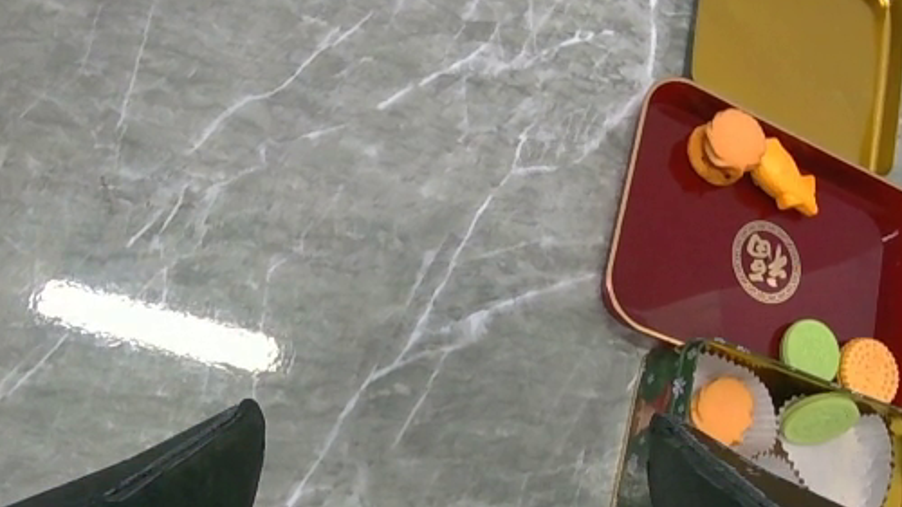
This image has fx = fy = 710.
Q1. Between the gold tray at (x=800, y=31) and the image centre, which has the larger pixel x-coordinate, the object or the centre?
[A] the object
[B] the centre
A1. [A] the object

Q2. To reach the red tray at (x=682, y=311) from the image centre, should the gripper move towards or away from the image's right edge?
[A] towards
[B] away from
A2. [A] towards

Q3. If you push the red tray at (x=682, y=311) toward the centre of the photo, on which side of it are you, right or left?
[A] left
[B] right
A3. [B] right

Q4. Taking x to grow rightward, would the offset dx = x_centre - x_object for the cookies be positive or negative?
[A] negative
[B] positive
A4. [A] negative

